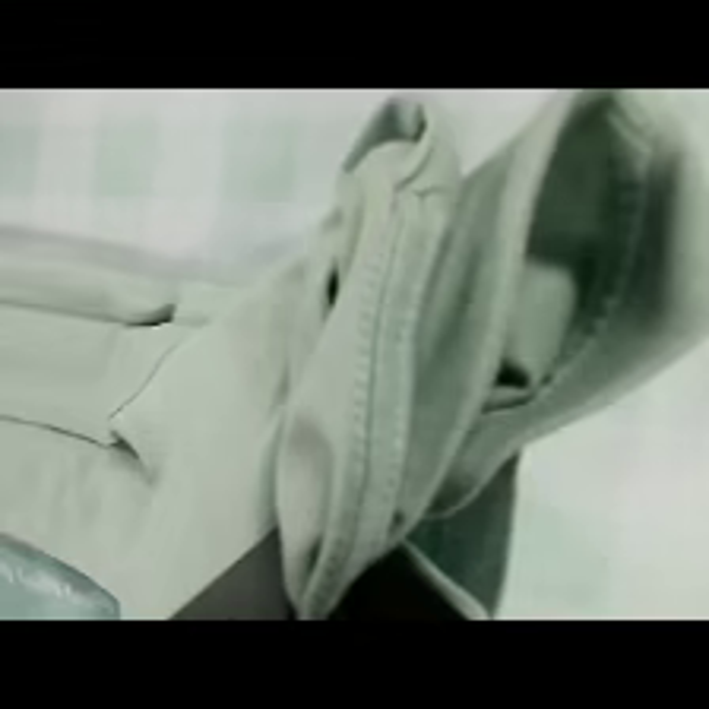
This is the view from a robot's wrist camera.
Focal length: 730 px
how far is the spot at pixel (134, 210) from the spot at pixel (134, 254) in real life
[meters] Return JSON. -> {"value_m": 0.023}
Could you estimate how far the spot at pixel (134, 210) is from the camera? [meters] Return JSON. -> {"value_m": 0.365}
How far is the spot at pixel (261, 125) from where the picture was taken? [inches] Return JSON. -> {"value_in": 13.2}
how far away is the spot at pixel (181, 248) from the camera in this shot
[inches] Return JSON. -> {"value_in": 13.9}
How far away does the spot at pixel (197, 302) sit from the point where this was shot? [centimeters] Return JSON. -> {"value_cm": 33.5}
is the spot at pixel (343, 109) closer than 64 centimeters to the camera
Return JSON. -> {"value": true}
